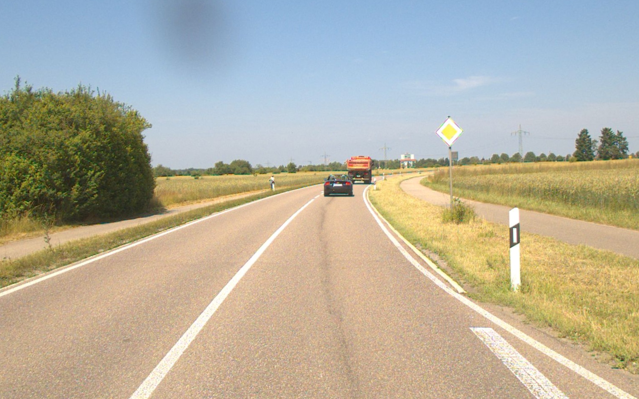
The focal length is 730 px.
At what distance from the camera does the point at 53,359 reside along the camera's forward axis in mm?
6145

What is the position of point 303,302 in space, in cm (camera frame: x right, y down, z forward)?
(-19, 115, 863)

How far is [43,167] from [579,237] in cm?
2188

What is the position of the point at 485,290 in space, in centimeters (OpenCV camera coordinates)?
(225, 117, 992)

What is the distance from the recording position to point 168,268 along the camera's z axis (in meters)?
11.8

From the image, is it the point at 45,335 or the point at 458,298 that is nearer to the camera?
the point at 45,335

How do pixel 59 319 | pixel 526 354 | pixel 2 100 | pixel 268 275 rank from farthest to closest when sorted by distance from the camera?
pixel 2 100 → pixel 268 275 → pixel 59 319 → pixel 526 354

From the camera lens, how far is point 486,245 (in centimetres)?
1531

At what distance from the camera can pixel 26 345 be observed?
656 cm

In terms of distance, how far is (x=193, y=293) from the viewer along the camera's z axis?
9.25 meters

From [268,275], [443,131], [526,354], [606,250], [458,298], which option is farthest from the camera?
[443,131]

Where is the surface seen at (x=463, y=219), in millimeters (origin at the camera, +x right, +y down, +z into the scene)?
(4144, 546, 20986)

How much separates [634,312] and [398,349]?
3882 millimetres

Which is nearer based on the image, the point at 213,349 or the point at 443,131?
the point at 213,349

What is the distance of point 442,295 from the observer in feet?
31.1

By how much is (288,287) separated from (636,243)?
890 centimetres

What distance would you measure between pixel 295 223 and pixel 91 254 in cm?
856

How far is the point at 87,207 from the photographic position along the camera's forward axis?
102 feet

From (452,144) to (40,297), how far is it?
14.4 m

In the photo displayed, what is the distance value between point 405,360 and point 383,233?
12.4 m

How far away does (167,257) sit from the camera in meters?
13.4

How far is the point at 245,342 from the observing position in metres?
6.78

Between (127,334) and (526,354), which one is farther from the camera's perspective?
(127,334)
